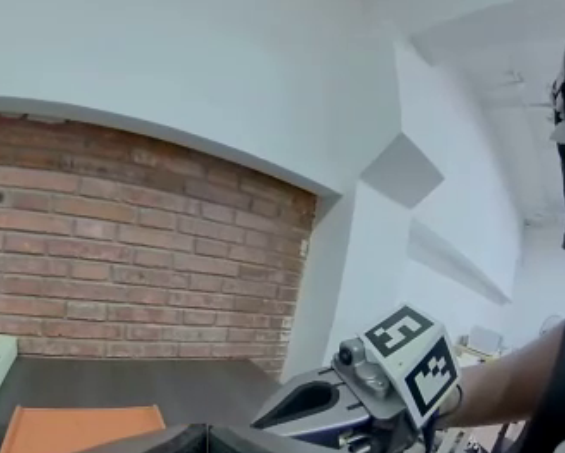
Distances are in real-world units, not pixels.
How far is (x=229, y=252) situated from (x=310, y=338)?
1.540ft

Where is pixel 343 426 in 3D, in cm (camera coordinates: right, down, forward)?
(5.9, 15.5, 17.5)

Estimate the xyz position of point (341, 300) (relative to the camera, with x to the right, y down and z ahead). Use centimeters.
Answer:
(22.5, 26.1, 94.8)

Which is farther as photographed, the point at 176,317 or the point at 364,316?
the point at 364,316

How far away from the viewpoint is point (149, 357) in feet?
2.22

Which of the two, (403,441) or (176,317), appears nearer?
(403,441)

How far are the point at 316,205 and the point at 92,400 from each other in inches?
41.40

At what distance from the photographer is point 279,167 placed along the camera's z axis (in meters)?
0.86

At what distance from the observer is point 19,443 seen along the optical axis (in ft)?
0.48

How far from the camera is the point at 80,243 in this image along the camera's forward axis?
0.58 m

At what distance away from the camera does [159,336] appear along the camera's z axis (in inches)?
27.84

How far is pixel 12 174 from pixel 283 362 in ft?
3.91

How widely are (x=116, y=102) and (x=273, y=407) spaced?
0.71m

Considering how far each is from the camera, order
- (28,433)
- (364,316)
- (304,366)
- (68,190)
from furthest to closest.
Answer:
(364,316) → (304,366) → (68,190) → (28,433)

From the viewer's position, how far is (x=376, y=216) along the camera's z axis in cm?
107.6

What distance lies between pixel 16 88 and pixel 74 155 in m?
0.24

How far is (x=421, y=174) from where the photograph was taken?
3.583 feet

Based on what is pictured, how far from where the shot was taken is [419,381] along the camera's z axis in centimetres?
18.3

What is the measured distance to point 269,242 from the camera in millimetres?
996

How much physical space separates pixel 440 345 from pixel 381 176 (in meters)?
0.92

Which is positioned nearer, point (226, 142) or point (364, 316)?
point (226, 142)

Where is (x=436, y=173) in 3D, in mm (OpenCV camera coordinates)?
(645, -242, 1110)

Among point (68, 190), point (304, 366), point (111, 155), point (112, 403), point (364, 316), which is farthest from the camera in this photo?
point (364, 316)
